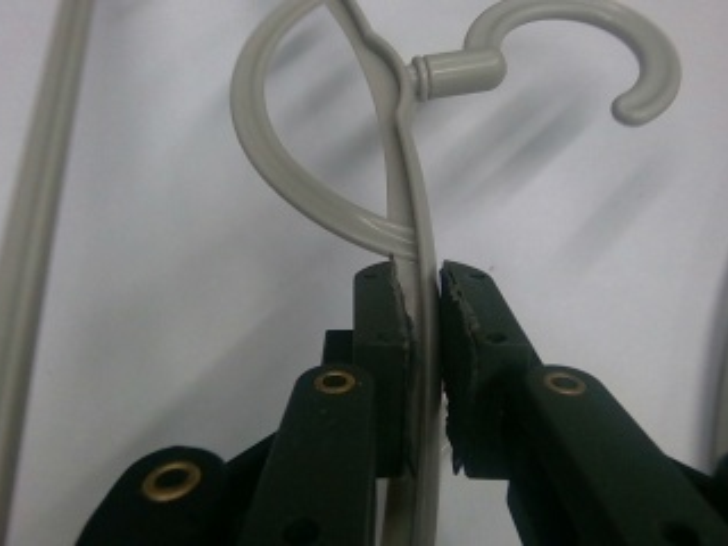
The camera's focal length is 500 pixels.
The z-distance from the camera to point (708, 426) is 149 mm.
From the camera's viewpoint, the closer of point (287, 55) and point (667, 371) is point (667, 371).
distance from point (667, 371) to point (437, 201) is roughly 96 mm
